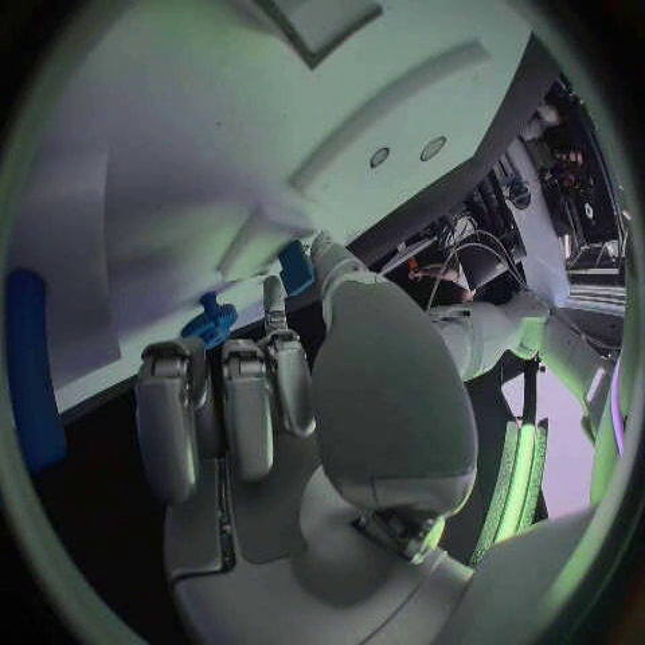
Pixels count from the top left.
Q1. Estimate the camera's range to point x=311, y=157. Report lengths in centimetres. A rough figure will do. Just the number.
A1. 7

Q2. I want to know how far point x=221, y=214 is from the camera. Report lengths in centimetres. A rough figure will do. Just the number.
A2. 7

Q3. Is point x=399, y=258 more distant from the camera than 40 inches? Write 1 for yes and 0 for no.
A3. 1

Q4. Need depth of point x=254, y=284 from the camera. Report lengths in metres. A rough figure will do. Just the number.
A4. 0.16

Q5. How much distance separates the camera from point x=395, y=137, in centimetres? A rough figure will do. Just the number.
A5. 7

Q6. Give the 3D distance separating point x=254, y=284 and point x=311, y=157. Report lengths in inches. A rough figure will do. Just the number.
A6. 5

